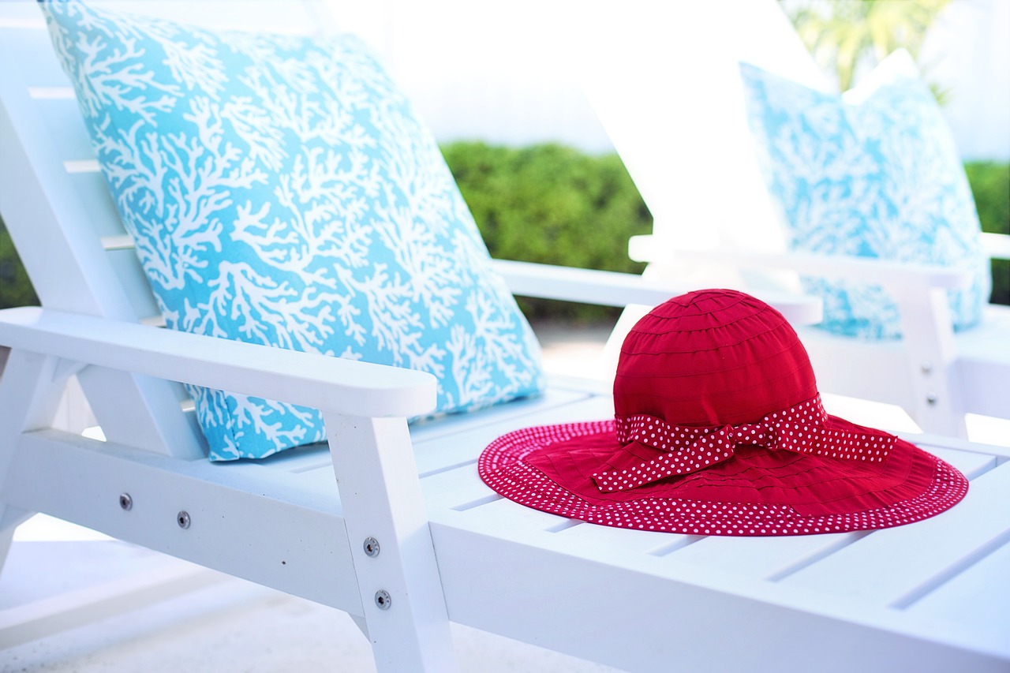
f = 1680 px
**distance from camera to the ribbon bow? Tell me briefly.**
The ribbon bow sits about 1.40 meters away.

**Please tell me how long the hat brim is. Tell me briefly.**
About 0.41 meters, I think.

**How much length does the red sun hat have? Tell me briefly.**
Roughly 0.40 meters.

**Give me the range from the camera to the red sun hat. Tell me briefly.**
Close to 1.40 meters.

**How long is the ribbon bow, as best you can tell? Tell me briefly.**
Best guess, 0.26 meters.

